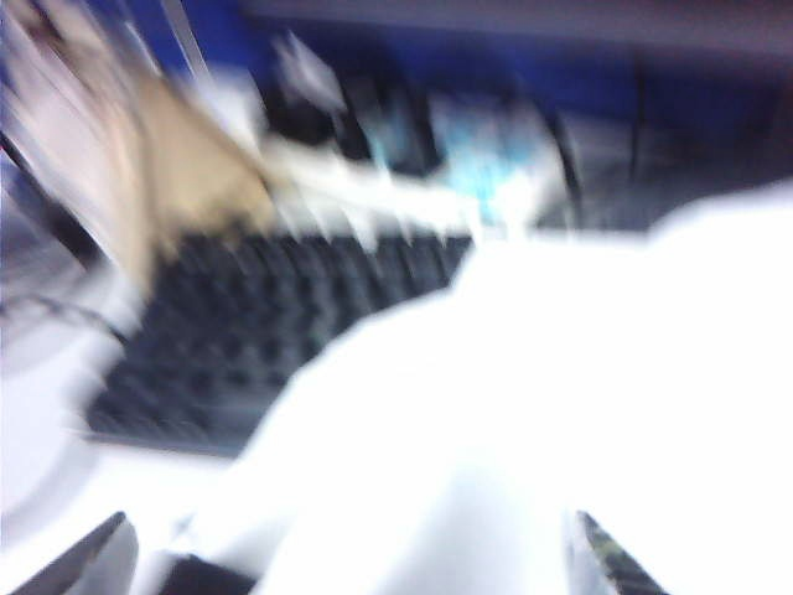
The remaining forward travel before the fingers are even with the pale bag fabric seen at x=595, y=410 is 64 mm.
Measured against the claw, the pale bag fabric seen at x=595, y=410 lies right.
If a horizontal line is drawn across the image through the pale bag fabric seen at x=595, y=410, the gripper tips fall below it.
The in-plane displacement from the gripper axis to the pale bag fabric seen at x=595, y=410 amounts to 64 mm right and 35 mm down.
